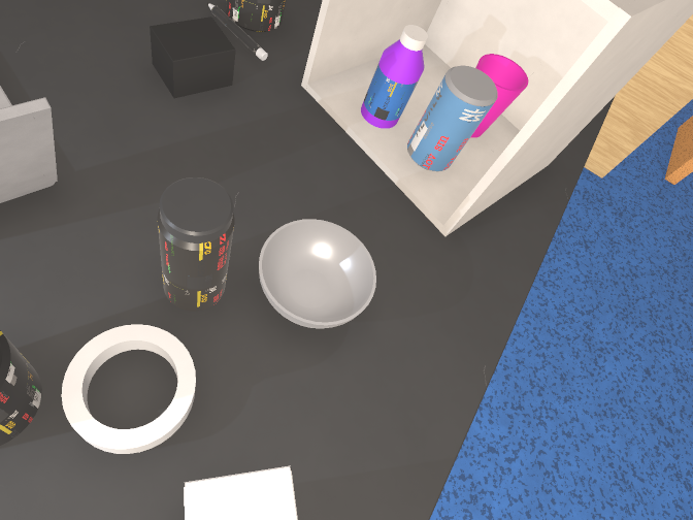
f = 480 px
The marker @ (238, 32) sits 68.0 cm from the camera.
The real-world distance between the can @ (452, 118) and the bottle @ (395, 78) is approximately 9.0 cm.
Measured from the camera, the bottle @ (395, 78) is 59.3 cm away.
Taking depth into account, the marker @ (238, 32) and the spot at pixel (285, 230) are 36.3 cm apart.
